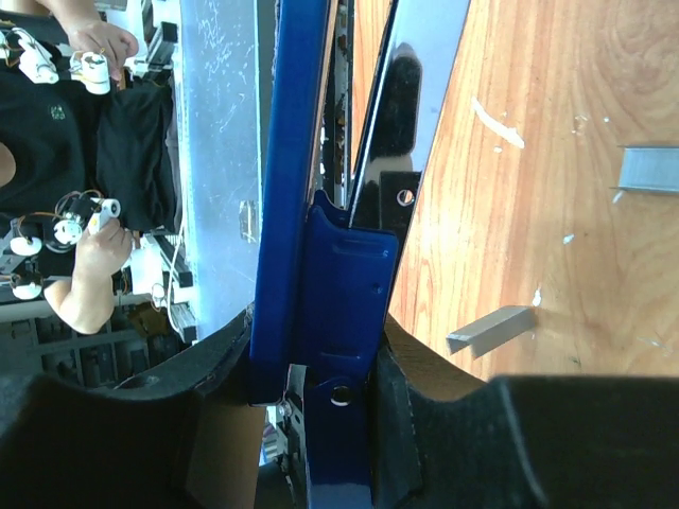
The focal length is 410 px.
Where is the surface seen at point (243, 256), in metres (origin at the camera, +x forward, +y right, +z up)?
(0.479, -0.108, -0.005)

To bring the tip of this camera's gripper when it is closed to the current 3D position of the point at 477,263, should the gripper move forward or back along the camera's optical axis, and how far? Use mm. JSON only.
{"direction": "forward", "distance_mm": 33}

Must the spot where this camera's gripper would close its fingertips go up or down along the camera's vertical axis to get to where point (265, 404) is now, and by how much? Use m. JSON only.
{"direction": "down", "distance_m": 0.017}

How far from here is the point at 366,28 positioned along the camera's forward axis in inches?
9.24

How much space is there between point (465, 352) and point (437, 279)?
0.037 meters

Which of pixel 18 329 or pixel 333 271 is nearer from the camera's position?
pixel 333 271

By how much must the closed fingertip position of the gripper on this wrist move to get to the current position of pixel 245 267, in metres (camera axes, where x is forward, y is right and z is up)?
(0.326, -0.098, 0.001)

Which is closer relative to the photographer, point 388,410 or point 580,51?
point 388,410

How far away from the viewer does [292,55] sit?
0.239 ft

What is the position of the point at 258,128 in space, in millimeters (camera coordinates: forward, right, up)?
(394, -74, 117)

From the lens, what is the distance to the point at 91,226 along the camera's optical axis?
89.4 centimetres

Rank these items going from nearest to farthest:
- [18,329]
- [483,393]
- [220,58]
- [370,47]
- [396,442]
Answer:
[483,393] → [396,442] → [370,47] → [220,58] → [18,329]

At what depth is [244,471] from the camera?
102 millimetres

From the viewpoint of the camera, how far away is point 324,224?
0.293 feet

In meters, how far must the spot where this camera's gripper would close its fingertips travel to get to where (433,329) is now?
0.087

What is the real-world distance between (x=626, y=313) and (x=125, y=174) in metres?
1.060

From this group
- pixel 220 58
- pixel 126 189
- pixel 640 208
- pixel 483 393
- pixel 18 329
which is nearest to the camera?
pixel 483 393

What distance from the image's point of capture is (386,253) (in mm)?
91

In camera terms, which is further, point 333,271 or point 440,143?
point 440,143

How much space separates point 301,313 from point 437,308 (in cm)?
12.7

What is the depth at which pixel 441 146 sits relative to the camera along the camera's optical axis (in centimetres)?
19.4

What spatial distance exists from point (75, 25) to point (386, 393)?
0.925 m

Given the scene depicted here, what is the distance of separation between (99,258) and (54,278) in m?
0.165

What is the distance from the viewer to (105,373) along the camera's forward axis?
19.060ft

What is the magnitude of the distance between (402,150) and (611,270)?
0.095 meters

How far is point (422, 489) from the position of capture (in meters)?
0.063

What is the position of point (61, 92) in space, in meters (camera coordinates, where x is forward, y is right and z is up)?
(0.947, -0.639, 0.369)
